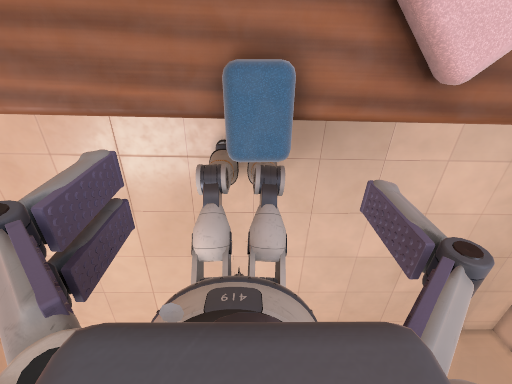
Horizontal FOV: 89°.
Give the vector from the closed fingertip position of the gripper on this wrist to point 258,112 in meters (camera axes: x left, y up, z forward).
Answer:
(-0.008, 0.099, 0.187)

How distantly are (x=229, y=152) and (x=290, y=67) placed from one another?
5.08 inches

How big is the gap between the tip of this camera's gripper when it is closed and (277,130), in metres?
0.216

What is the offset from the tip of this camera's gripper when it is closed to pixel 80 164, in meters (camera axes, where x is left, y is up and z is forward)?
(0.065, 0.012, -0.030)

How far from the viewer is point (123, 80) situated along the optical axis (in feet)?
1.113

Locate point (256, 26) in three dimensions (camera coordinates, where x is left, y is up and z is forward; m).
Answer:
(-0.001, 0.200, 0.313)

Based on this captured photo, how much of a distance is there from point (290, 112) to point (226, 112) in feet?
0.264

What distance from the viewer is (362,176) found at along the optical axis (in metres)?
1.229

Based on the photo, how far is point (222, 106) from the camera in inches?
14.11

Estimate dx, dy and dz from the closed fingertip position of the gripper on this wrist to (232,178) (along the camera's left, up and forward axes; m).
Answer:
(0.084, 0.051, 0.840)

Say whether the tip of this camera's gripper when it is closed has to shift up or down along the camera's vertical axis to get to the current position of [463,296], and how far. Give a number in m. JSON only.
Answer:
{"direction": "down", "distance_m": 0.030}

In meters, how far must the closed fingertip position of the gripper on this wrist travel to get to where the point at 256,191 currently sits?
0.633

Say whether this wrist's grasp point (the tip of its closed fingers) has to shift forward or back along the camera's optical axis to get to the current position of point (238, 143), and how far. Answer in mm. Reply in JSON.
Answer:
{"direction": "forward", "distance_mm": 206}

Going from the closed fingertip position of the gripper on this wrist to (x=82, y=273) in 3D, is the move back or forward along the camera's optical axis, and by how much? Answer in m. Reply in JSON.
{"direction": "back", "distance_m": 0.035}

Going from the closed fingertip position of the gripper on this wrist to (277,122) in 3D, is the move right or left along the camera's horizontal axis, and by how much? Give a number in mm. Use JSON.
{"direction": "right", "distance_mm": 32}

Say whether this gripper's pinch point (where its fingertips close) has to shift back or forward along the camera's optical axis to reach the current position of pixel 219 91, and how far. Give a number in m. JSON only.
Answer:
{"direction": "forward", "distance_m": 0.216}

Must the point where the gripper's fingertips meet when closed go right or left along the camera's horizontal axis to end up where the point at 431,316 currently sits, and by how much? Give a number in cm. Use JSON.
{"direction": "right", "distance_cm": 4.9}

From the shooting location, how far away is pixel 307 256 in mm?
1477

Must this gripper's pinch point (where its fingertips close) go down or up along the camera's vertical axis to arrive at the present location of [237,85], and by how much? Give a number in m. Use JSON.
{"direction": "up", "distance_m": 0.125}

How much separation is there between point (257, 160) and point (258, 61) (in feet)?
0.399
